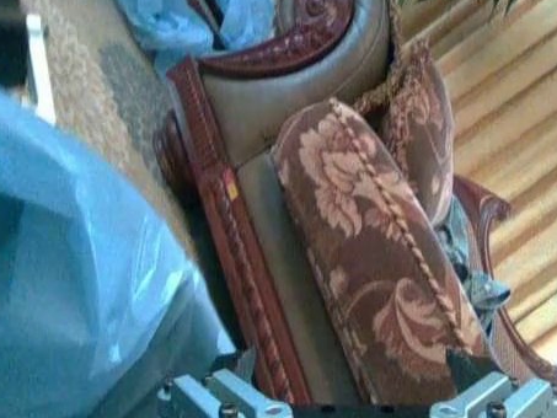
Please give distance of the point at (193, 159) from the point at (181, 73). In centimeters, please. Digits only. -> 17.4
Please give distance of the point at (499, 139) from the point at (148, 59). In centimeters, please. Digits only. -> 186.5
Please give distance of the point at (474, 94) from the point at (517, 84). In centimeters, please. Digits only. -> 24.4
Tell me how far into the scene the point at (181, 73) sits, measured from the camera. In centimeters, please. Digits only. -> 98.6
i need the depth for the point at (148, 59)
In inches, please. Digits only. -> 48.1
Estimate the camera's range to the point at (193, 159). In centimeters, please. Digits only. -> 92.3
